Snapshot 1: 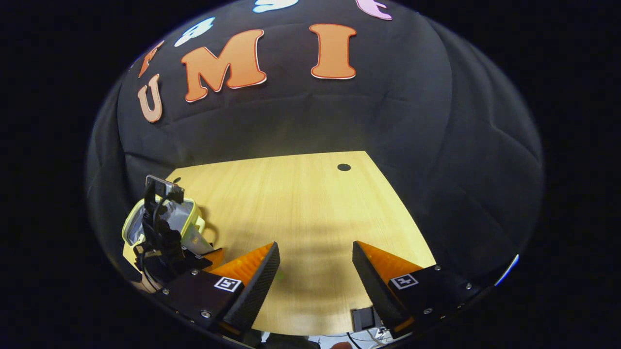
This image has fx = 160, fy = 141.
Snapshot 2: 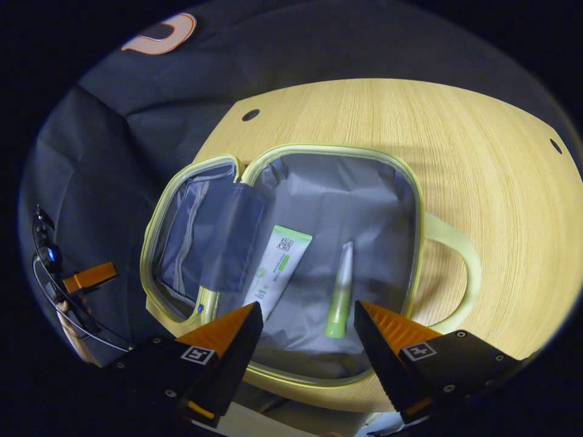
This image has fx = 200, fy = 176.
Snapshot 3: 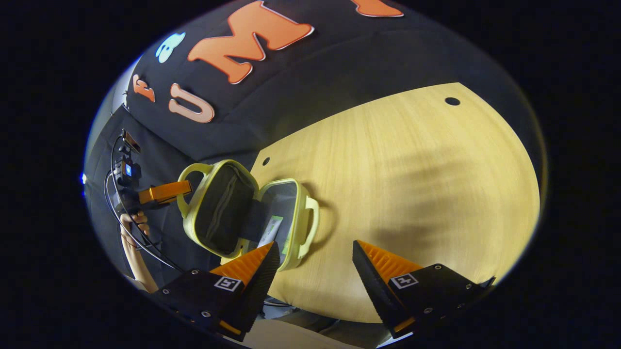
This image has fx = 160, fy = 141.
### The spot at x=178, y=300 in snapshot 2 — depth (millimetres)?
Judging by eye, the spot at x=178, y=300 in snapshot 2 is 294 millimeters from the camera.

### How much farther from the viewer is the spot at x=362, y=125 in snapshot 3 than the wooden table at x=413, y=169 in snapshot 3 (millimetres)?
The depth gap between the wooden table at x=413, y=169 in snapshot 3 and the farther spot at x=362, y=125 in snapshot 3 is 176 millimeters.

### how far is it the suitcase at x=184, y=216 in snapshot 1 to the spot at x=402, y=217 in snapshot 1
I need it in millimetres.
The straight-line distance between the suitcase at x=184, y=216 in snapshot 1 and the spot at x=402, y=217 in snapshot 1 is 698 millimeters.

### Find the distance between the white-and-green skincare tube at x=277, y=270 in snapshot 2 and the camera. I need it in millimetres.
Relative to the camera, the white-and-green skincare tube at x=277, y=270 in snapshot 2 sits at a depth of 247 millimeters.

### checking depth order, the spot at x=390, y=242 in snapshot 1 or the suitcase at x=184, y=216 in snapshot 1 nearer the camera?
In the comparison between the spot at x=390, y=242 in snapshot 1 and the suitcase at x=184, y=216 in snapshot 1, the closer to the camera is the spot at x=390, y=242 in snapshot 1.

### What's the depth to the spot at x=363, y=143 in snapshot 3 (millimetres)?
The distance from the camera to the spot at x=363, y=143 in snapshot 3 is 442 millimeters.

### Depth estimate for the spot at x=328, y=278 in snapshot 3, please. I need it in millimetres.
The spot at x=328, y=278 in snapshot 3 is at a depth of 290 millimeters.

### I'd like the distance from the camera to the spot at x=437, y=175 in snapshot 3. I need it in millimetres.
Measured from the camera, the spot at x=437, y=175 in snapshot 3 is 257 millimeters away.

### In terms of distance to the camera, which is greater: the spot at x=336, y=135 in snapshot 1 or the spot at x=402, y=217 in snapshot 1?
Of the pair the spot at x=336, y=135 in snapshot 1 and the spot at x=402, y=217 in snapshot 1, the one farther out is the spot at x=336, y=135 in snapshot 1.

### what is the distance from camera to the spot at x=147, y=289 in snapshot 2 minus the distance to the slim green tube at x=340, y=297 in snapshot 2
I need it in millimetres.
The difference in camera distance, the spot at x=147, y=289 in snapshot 2 minus the slim green tube at x=340, y=297 in snapshot 2, is 83 millimeters.

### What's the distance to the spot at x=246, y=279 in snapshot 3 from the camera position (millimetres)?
The spot at x=246, y=279 in snapshot 3 appears at a camera distance of 78 millimeters.

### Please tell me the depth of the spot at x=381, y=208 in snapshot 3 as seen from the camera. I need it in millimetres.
In camera coordinates, the spot at x=381, y=208 in snapshot 3 has a depth of 312 millimeters.

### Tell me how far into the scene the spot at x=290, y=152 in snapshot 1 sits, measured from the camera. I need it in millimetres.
The camera is separated from the spot at x=290, y=152 in snapshot 1 by 696 millimeters.

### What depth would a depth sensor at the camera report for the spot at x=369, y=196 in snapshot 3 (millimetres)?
The distance from the camera to the spot at x=369, y=196 in snapshot 3 is 345 millimeters.

